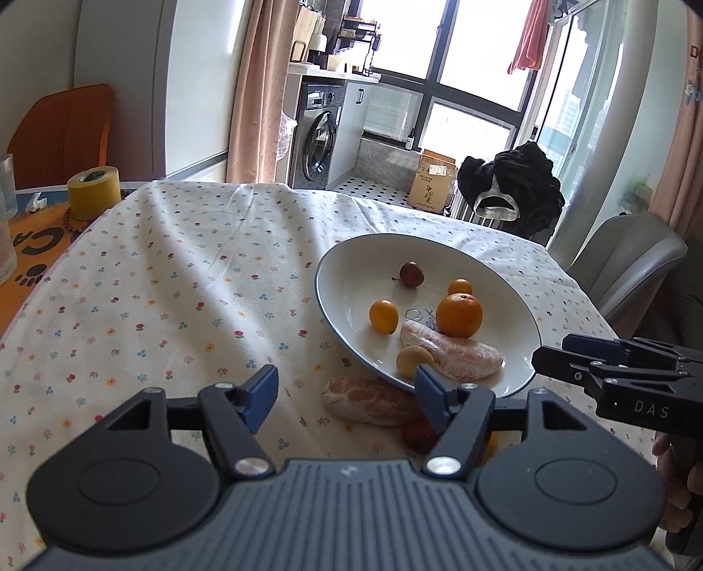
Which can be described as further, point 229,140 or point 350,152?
point 350,152

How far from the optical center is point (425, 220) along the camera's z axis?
1.588 ft

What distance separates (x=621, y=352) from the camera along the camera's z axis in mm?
175

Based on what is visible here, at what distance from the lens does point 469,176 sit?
1122 millimetres

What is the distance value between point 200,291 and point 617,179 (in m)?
1.416

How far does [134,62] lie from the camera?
0.588m

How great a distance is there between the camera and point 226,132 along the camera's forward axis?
992 millimetres

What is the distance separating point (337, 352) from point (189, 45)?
91.7 cm

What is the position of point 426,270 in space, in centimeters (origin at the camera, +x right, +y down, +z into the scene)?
(8.2, -2.4, 33.6)

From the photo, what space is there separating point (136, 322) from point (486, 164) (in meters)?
1.284

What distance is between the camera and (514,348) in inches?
10.21

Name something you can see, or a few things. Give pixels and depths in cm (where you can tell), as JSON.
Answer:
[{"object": "yellow tape roll", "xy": [93, 193], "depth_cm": 31.0}, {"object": "brown kiwi-like fruit", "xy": [414, 361]}, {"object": "dark red fruit", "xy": [412, 273], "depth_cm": 31.3}, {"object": "white plate", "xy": [352, 281], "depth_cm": 29.3}]

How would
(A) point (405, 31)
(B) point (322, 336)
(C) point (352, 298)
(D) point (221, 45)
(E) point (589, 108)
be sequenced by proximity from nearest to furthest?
(B) point (322, 336)
(C) point (352, 298)
(D) point (221, 45)
(E) point (589, 108)
(A) point (405, 31)

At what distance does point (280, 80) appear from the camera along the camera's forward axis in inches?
39.88

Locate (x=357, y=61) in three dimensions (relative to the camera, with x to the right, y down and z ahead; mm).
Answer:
(78, -1846, 2133)

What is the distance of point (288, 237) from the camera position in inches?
14.29

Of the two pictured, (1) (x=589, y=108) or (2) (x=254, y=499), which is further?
(1) (x=589, y=108)

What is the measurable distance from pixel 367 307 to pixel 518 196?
105.9cm
